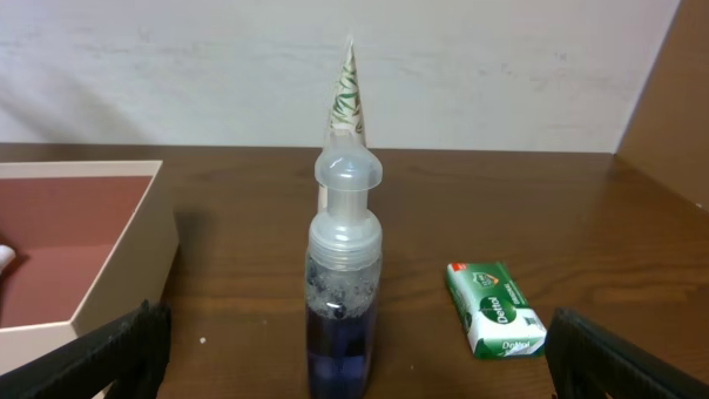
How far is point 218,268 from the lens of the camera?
360mm

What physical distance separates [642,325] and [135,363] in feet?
1.29

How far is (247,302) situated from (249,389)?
82mm

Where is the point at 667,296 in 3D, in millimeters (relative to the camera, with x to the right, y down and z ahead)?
(302, 93, 362)

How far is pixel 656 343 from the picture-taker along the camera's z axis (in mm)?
312

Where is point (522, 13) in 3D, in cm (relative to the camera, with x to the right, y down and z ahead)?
(24.1, -26.6, 53.6)

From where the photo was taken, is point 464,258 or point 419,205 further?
point 419,205

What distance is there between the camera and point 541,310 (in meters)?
0.34

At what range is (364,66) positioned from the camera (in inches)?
21.82

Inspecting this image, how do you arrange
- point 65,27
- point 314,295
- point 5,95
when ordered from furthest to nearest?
1. point 5,95
2. point 65,27
3. point 314,295

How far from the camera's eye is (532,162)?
0.62 metres

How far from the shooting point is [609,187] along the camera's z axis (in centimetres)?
56.2

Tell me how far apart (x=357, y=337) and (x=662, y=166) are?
61.8 cm

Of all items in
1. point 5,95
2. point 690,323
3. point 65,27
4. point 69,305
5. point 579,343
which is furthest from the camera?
point 5,95

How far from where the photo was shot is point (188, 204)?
451 millimetres

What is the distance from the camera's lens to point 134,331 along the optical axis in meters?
0.08

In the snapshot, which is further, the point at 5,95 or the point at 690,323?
the point at 5,95

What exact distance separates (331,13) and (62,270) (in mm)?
427

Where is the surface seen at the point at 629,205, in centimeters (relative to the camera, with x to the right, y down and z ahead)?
(37.7, 0.9, 51.5)

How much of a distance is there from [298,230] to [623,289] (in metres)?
0.33

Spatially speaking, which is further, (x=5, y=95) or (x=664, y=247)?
(x=5, y=95)

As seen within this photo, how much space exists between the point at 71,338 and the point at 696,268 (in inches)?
21.61

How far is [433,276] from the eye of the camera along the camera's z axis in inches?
14.47
